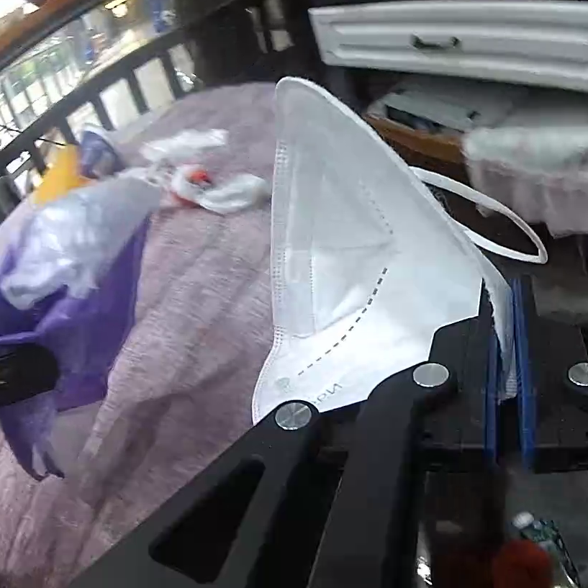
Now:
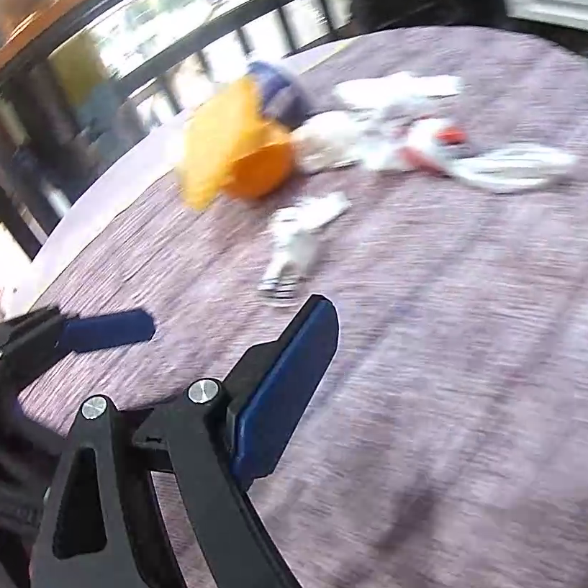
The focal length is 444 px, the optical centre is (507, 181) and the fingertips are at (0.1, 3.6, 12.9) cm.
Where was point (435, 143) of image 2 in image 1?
[187, 183]
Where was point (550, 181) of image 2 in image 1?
[254, 201]
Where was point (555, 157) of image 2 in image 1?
[255, 182]
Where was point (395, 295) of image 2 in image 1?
[154, 292]
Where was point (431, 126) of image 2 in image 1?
[183, 170]
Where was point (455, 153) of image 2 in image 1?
[202, 189]
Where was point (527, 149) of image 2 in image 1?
[245, 179]
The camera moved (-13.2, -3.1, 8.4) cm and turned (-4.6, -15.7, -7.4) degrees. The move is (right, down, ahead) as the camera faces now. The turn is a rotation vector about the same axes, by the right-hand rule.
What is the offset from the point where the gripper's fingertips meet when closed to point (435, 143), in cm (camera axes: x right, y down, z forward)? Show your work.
In image 1: (187, 183)
Lens distortion: too large to triangulate
Depth by eye ≈ 28.8 cm
Right of the camera = (x - centre x) × depth / focal length = (435 - 507) × 28.8 / 444 = -4.7 cm
Down from the camera = (y - centre y) × depth / focal length = (143 - 181) × 28.8 / 444 = -2.5 cm
Offset = (right, down, depth) - fingertips = (-4.7, -2.5, 28.8) - (0.1, 3.6, 12.9) = (-4.8, -6.1, 15.9) cm
Is that point where the fingertips would close? no
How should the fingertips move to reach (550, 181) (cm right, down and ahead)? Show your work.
In image 1: (254, 201)
Lens distortion: too large to triangulate
Depth by eye ≈ 27.8 cm
Right of the camera = (x - centre x) × depth / focal length = (550 - 507) × 27.8 / 444 = 2.7 cm
Down from the camera = (y - centre y) × depth / focal length = (181 - 181) × 27.8 / 444 = 0.0 cm
Offset = (right, down, depth) - fingertips = (2.7, 0.0, 27.8) - (0.1, 3.6, 12.9) = (2.6, -3.6, 14.9) cm
Is that point where the fingertips would close? no
